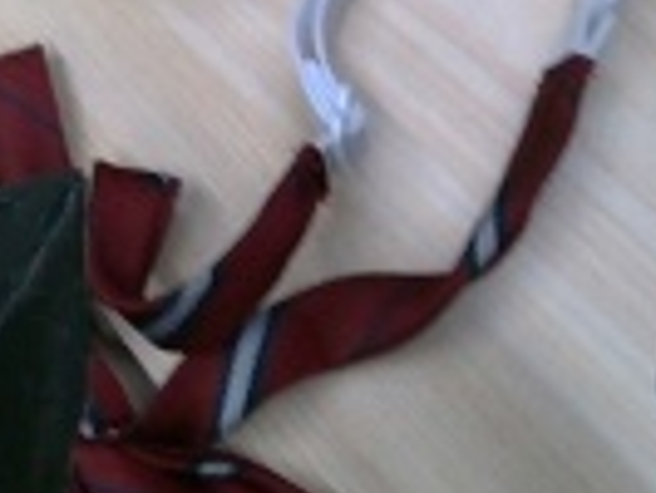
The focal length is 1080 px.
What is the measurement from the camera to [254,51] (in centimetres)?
19.7

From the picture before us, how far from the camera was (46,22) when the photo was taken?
0.20m

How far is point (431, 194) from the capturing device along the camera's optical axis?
19.1 centimetres

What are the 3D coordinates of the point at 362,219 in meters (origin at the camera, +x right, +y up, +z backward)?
(0.006, 0.005, -0.190)

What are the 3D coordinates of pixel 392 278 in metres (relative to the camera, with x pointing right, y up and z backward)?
(0.011, -0.005, -0.184)

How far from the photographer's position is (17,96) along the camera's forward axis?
19.0 centimetres

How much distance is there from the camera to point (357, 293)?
0.595 feet

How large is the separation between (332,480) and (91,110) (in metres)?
0.08

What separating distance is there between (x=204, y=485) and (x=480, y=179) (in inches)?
2.78

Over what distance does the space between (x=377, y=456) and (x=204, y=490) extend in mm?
29

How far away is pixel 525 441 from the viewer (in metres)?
0.18

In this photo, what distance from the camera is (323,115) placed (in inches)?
6.95

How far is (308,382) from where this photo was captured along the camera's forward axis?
0.605 ft

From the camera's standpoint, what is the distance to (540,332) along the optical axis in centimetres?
18.5

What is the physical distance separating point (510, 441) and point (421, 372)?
1.8cm

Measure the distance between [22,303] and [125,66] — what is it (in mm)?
125

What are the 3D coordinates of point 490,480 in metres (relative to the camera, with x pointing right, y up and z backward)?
(0.026, -0.038, -0.180)
